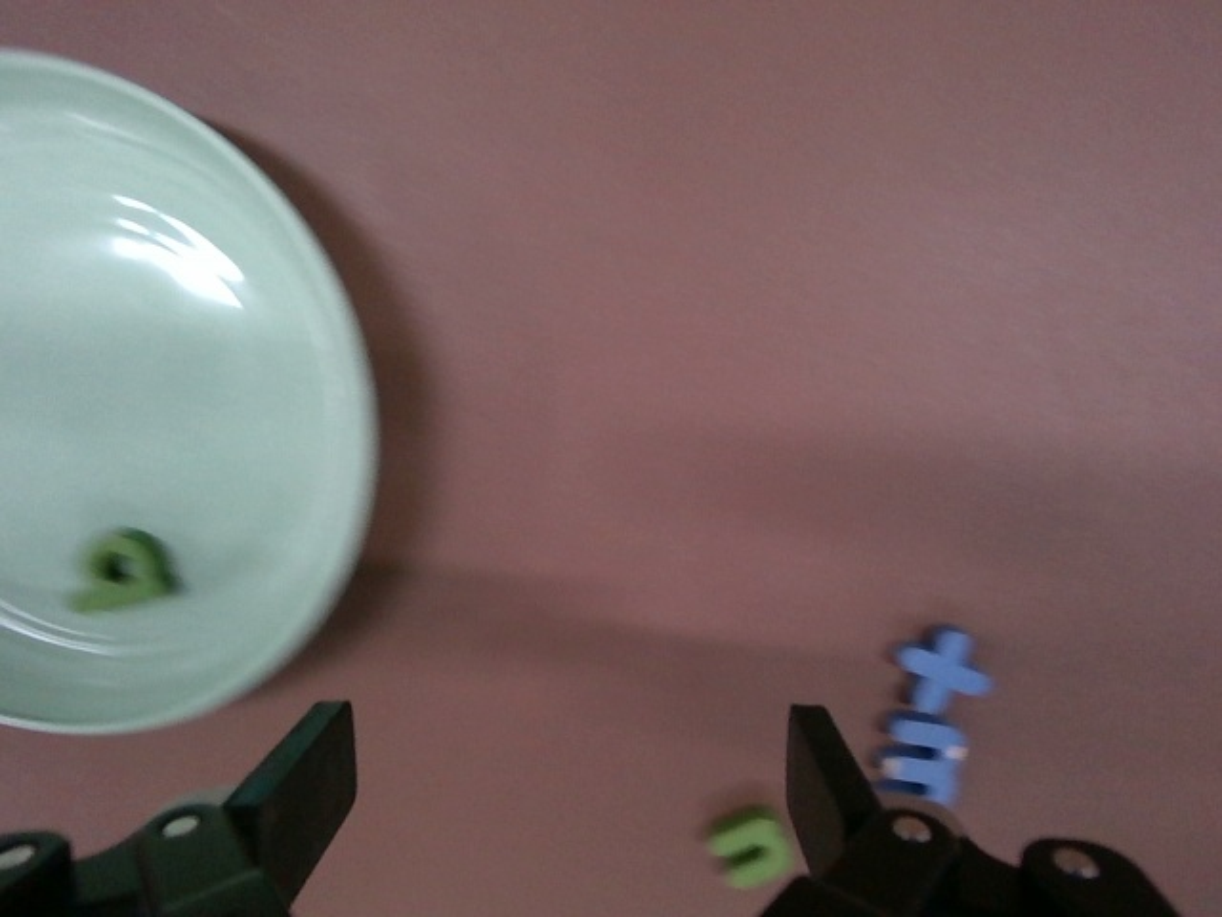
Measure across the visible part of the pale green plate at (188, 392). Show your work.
Real size ≈ 17.7 cm
Edges: (188, 115), (188, 717)
Size in pixels = 717 - 115 = 602 px
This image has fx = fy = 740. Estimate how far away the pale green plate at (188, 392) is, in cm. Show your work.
Distance = focal length · real size / size in pixels = 740 · 17.7 / 602 = 21.8 cm
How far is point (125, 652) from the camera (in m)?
0.24
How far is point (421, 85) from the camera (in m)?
0.22
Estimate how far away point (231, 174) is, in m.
0.21
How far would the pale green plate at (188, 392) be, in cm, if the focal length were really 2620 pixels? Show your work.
Distance = focal length · real size / size in pixels = 2620 · 17.7 / 602 = 77.0 cm
